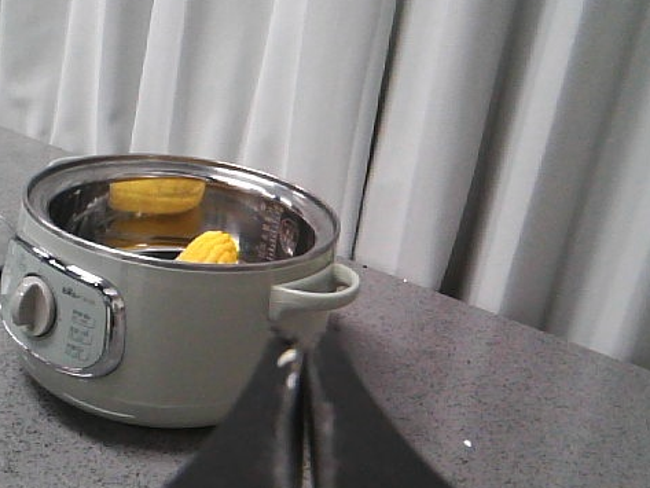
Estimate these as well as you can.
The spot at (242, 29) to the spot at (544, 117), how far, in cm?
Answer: Somewhere around 39.2 centimeters.
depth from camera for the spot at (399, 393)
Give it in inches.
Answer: That's 22.8 inches.
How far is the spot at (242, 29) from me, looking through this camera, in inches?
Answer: 33.1 inches.
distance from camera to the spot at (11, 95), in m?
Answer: Around 1.063 meters.
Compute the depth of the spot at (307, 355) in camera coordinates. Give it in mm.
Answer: It's 103 millimeters away.
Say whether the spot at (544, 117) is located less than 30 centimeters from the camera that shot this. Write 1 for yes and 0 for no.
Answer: 0
